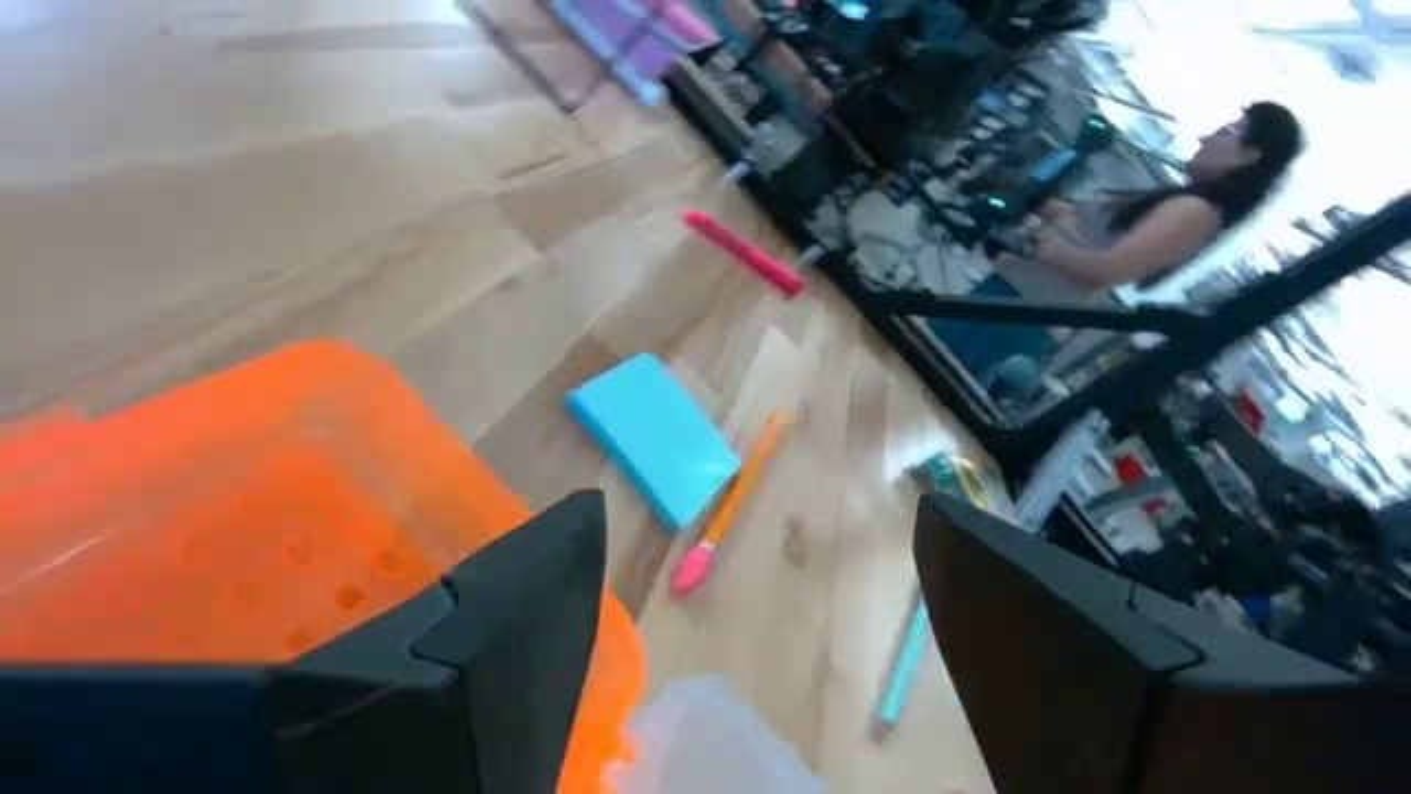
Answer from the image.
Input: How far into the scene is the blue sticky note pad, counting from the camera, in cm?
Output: 33.8 centimeters
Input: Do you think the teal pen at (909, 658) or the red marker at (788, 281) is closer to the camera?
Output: The teal pen
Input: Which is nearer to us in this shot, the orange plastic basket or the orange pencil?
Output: The orange plastic basket
